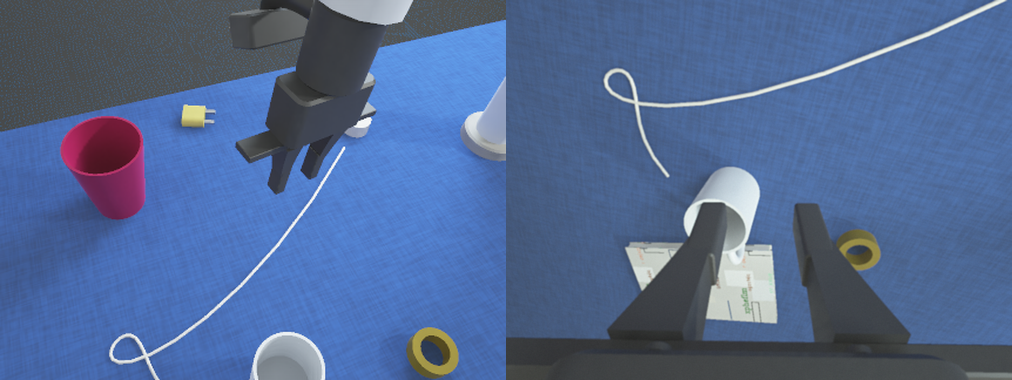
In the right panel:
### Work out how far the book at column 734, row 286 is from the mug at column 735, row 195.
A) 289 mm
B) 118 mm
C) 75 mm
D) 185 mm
D)

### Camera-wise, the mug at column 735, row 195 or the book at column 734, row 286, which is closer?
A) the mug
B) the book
A)

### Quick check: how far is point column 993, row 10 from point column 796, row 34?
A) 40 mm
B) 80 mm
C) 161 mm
C)

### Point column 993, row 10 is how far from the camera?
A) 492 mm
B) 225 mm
B)

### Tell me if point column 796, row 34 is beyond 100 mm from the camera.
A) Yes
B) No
A)

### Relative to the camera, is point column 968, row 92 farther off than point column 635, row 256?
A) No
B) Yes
A)

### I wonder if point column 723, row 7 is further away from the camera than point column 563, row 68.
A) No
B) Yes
A)

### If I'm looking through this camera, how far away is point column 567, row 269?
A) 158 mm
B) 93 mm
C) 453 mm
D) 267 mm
C)

